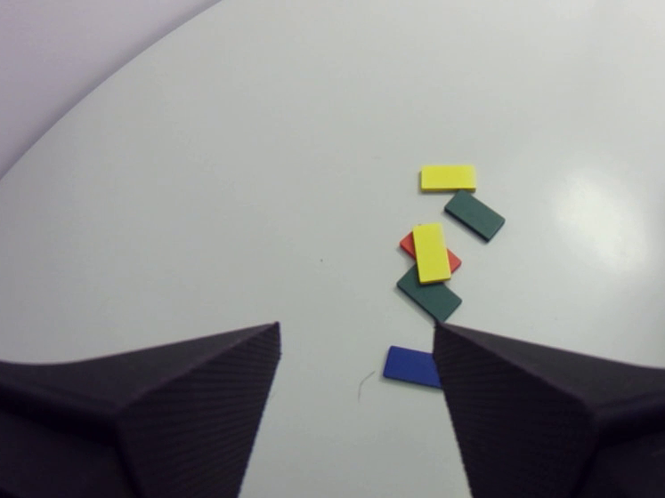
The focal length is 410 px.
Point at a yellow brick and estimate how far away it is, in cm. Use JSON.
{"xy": [440, 177], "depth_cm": 30.4}
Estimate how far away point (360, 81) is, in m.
0.38
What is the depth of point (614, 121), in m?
0.30
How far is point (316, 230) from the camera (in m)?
0.31
